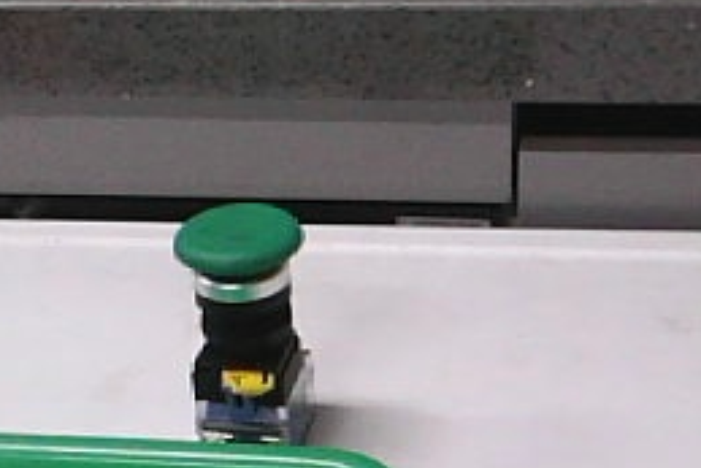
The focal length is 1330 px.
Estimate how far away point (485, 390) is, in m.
0.449
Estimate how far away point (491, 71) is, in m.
0.507
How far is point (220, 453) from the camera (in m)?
0.380
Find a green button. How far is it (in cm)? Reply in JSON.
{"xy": [236, 242], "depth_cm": 38.7}
